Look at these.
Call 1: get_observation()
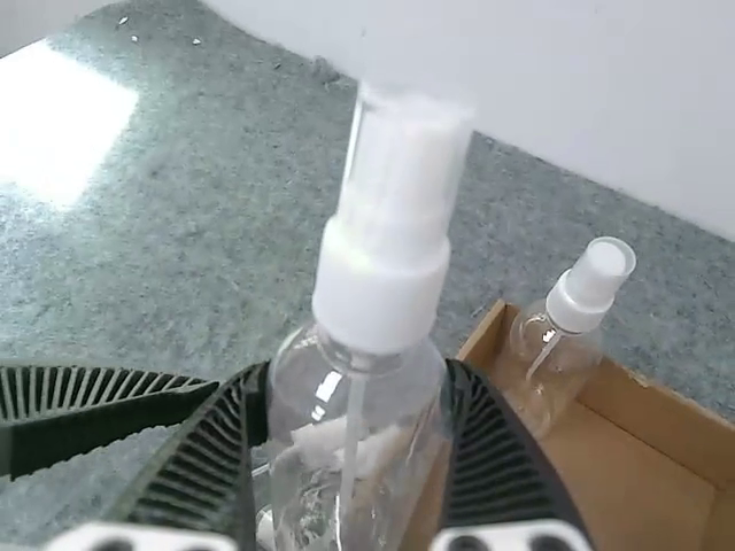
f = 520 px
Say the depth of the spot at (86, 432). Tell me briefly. It's about 143 millimetres away.
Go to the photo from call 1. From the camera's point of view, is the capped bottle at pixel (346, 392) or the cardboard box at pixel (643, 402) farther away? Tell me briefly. The cardboard box.
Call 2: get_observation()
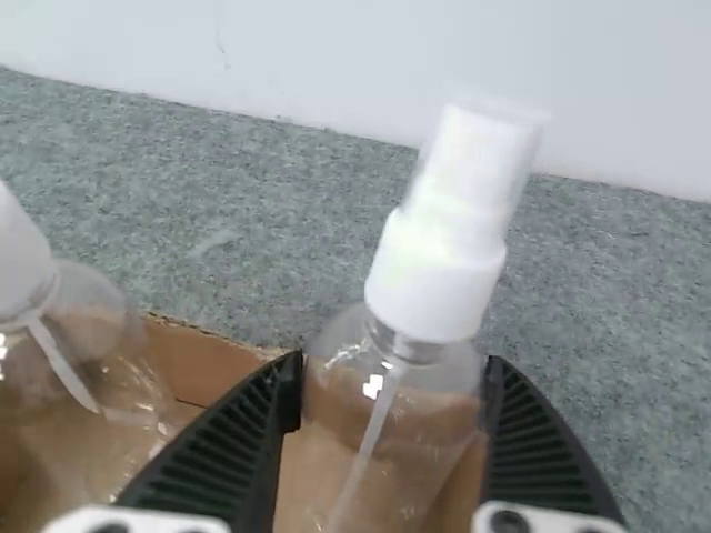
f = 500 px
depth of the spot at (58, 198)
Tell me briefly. 261 millimetres or so.
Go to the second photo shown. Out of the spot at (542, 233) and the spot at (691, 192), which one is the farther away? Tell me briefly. The spot at (691, 192) sits farther back.
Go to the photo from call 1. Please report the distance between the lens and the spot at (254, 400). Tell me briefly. It's about 114 millimetres away.
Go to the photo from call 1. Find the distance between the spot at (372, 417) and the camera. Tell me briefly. Looks like 114 millimetres.
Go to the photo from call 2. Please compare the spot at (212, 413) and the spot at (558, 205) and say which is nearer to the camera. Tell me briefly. The spot at (212, 413) is in front.
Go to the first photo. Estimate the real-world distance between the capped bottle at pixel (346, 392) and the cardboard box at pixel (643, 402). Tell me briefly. Close to 267 millimetres.
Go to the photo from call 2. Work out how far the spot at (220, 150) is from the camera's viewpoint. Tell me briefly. Roughly 295 millimetres from the viewpoint.
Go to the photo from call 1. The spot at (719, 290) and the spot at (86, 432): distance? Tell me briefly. Roughly 461 millimetres.
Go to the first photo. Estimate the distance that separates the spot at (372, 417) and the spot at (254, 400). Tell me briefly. 26 millimetres
